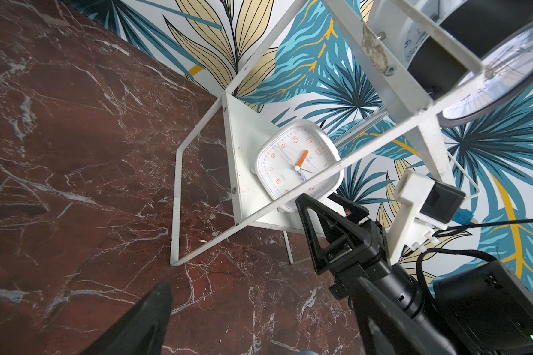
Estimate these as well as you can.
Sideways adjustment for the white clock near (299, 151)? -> Best guess: 46 mm right.
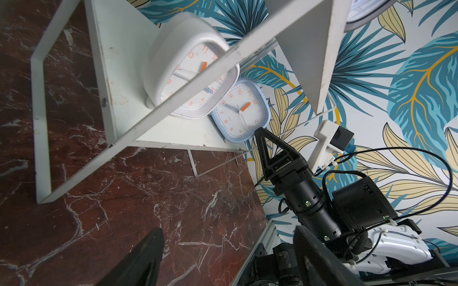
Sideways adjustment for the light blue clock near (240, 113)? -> Best guess: 22 mm right.
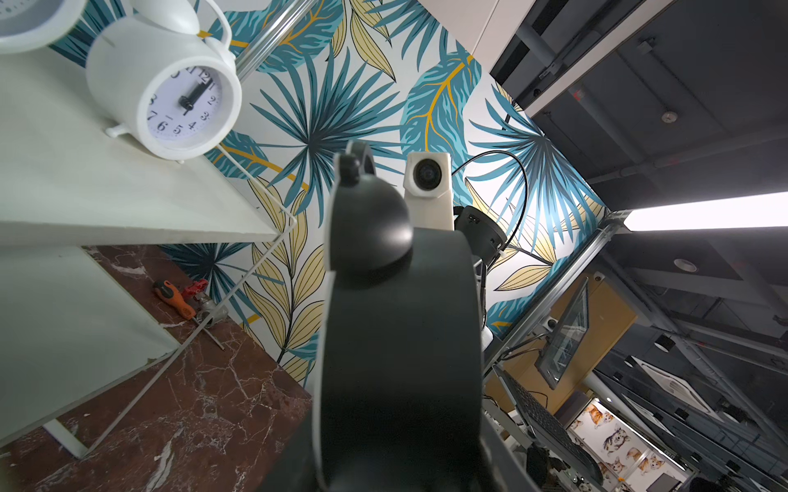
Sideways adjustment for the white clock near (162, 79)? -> Best guess: 154 mm left.
